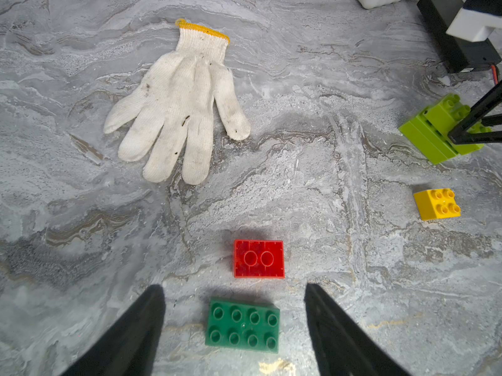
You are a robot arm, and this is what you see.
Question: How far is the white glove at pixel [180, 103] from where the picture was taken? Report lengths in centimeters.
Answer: 25.4 centimeters

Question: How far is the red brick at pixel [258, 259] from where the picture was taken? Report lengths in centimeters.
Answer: 20.1 centimeters

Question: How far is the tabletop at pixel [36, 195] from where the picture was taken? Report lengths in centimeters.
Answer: 21.5 centimeters

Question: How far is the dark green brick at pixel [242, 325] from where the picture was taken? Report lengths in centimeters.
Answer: 18.3 centimeters

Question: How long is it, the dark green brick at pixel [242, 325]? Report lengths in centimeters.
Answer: 6.4 centimeters

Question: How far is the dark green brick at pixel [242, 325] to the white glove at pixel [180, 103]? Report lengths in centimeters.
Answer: 22.8 centimeters

